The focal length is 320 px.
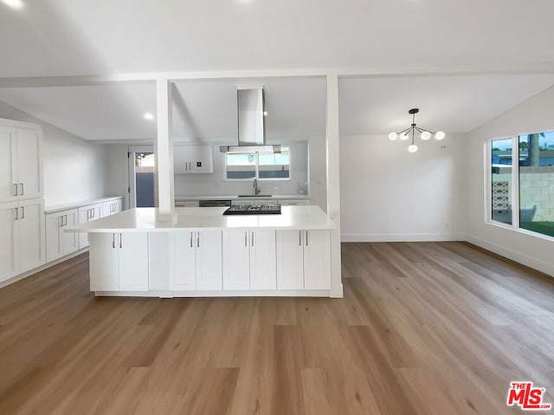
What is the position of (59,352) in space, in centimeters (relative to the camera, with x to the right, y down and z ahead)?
(-166, 110, 246)

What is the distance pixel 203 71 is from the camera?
3.53 m

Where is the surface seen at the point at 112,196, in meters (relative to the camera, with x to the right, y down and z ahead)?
(-3.69, -0.25, 7.21)

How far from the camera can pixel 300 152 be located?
688 cm

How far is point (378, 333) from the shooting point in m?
2.70

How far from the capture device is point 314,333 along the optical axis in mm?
2707

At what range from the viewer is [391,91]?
164 inches

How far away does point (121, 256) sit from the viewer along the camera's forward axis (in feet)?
11.8

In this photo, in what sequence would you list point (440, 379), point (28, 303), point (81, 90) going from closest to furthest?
point (440, 379) → point (28, 303) → point (81, 90)

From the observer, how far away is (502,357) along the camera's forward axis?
91.5 inches

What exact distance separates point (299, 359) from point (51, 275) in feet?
12.8

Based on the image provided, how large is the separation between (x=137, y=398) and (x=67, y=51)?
10.6ft

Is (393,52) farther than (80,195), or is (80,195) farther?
(80,195)

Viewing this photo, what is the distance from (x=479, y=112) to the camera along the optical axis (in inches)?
199

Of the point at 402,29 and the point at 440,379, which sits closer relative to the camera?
the point at 440,379

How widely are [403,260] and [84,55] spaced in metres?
4.90

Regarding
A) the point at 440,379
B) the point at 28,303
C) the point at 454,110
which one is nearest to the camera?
the point at 440,379

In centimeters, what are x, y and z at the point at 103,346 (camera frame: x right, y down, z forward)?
(-137, 109, 254)

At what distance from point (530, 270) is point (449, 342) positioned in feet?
9.09

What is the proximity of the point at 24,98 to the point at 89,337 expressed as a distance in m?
3.51

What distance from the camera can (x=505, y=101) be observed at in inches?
184

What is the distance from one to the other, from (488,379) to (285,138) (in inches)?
191

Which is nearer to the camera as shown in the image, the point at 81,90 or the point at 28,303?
the point at 28,303
